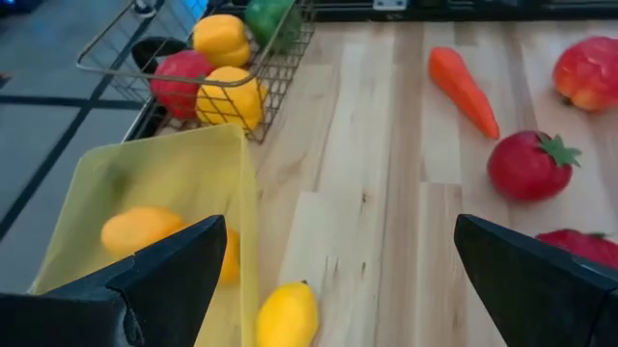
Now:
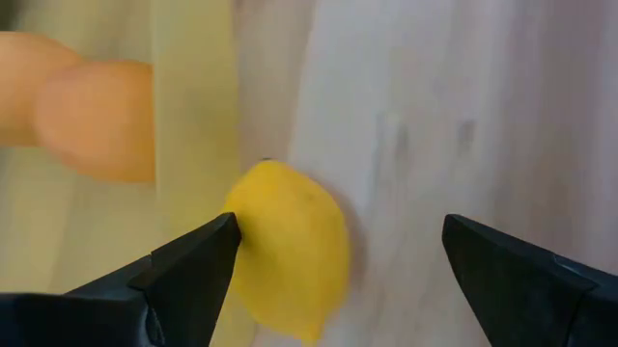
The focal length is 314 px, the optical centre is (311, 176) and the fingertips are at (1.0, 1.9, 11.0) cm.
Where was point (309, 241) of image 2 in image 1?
[303, 321]
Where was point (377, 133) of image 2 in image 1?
[324, 265]
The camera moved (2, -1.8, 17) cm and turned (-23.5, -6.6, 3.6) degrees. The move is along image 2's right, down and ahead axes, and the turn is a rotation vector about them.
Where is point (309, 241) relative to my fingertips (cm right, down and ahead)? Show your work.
Match in image 1: (303, 321)
Lens distortion: too large to triangulate
Depth by eye ≈ 10.9 cm
Right of the camera = (x - centre x) × depth / focal length = (309 - 311) × 10.9 / 314 = -0.1 cm
Down from the camera = (y - centre y) × depth / focal length = (241 - 176) × 10.9 / 314 = 2.3 cm
Offset = (right, down, depth) - fingertips = (-0.1, 2.3, 10.9) - (1.0, 1.9, 11.0) = (-1.1, 0.4, -0.1) cm
Would the fingertips close on that exact spot? yes
